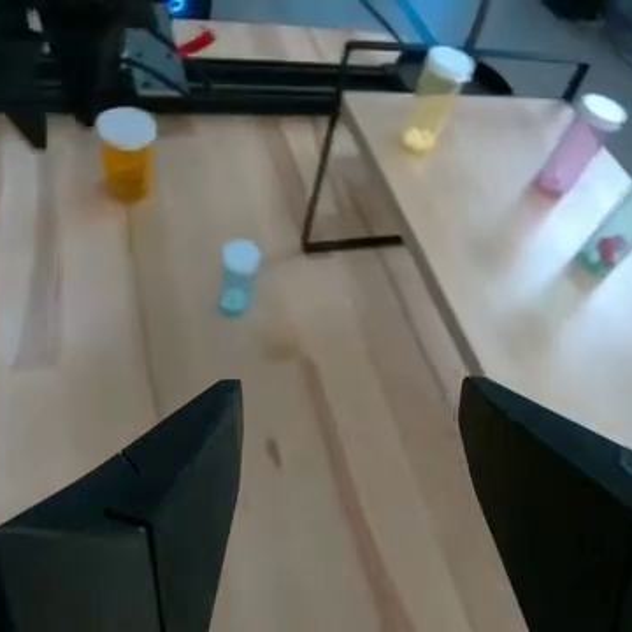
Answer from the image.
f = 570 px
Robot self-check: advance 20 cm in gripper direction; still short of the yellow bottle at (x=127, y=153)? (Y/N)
Y
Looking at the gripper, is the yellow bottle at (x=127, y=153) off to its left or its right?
left
